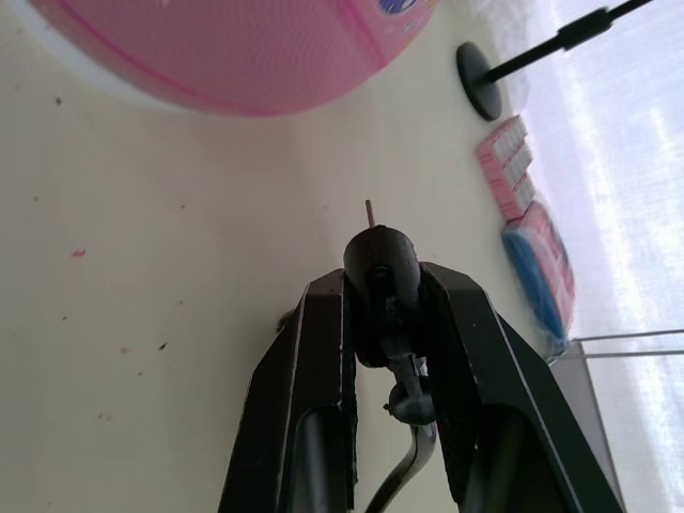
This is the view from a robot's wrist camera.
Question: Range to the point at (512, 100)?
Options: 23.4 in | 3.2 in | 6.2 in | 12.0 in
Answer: 23.4 in

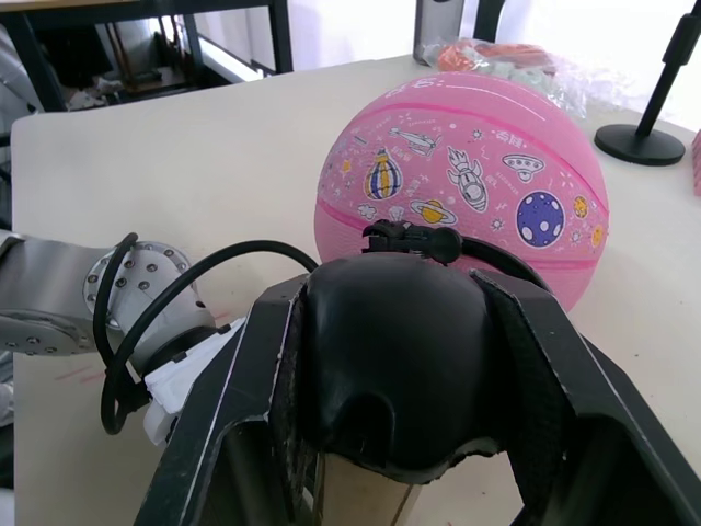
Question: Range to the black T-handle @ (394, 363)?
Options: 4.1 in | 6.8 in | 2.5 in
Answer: 2.5 in

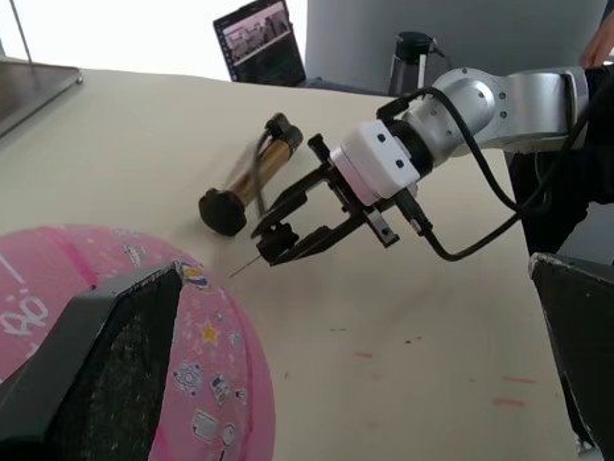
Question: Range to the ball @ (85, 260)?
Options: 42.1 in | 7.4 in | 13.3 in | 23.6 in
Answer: 7.4 in

